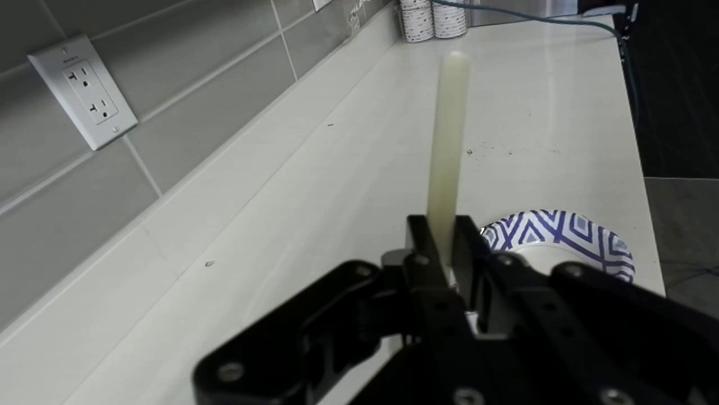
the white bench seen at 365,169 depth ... 72 cm
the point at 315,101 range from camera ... 89 cm
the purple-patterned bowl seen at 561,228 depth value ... 47 cm
